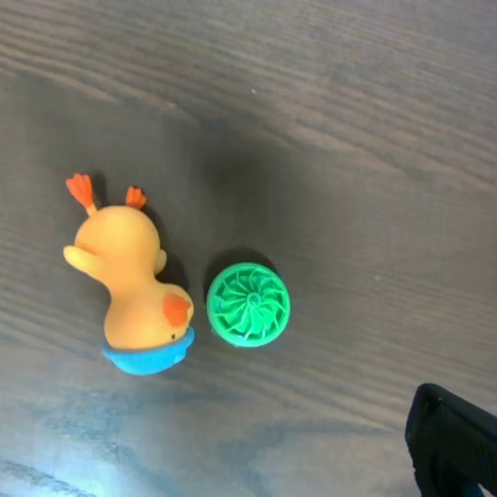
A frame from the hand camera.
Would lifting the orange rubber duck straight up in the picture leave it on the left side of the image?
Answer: yes
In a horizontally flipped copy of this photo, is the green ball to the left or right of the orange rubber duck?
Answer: left
